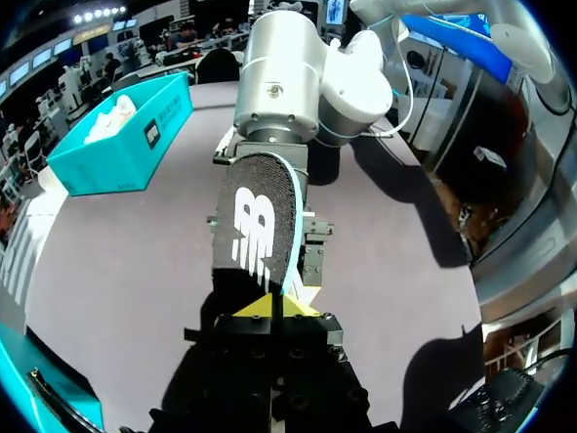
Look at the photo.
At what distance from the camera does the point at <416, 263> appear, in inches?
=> That's 11.4 in.
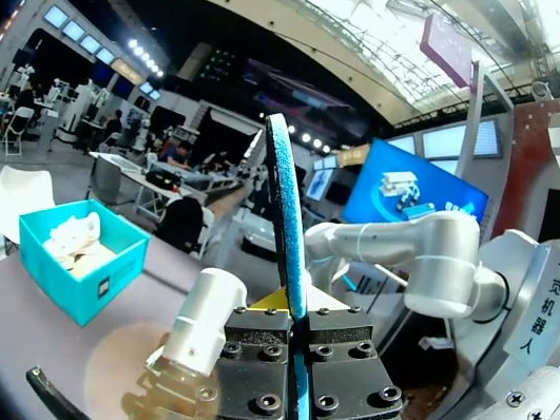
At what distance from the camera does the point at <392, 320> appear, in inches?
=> That's 62.3 in.
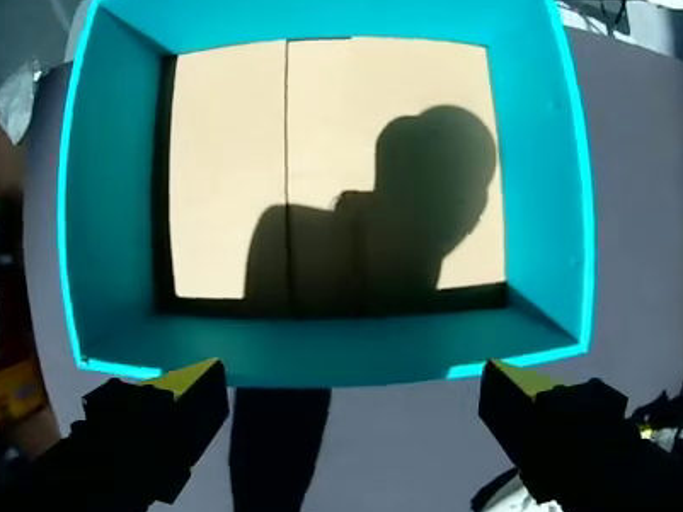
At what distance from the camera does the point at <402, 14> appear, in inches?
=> That's 10.7 in.
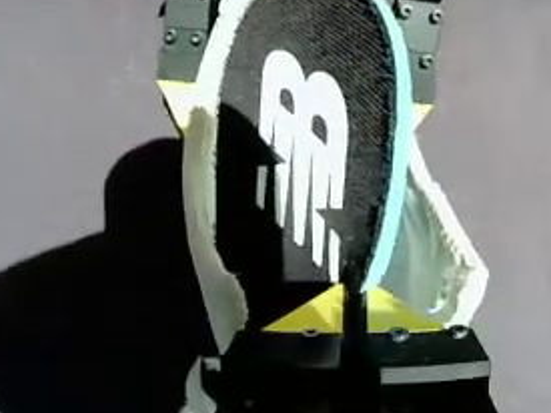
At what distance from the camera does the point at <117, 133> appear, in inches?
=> That's 8.8 in.
